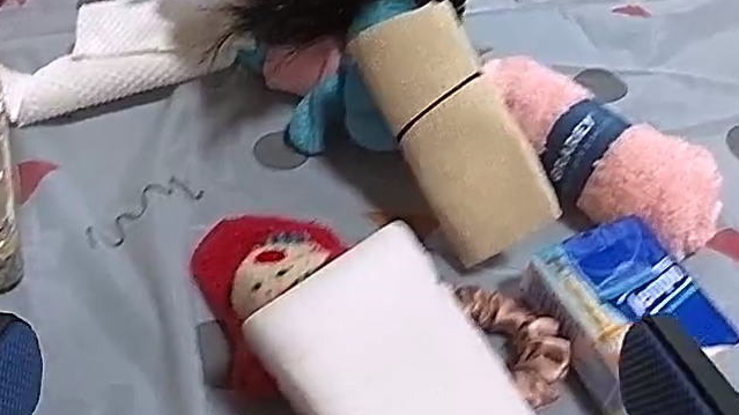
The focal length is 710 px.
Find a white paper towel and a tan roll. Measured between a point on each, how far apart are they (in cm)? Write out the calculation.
White paper towel: at (104, 64), depth ≈ 34.8 cm
Tan roll: at (457, 150), depth ≈ 27.3 cm
Offset in the image plane ≈ 16.8 cm
Depth offset = 34.8 - 27.3 = 7.5 cm
Total distance = √(offset in the image plane² + depth offset²) = √(16.8² + 7.5²) = 18.4 cm
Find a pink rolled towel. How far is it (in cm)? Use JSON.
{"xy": [625, 156], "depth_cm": 28.0}
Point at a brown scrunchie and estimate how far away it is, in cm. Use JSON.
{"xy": [526, 335], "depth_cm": 23.9}
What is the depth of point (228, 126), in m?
0.35
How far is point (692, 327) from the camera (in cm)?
21.7
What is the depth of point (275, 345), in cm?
19.2
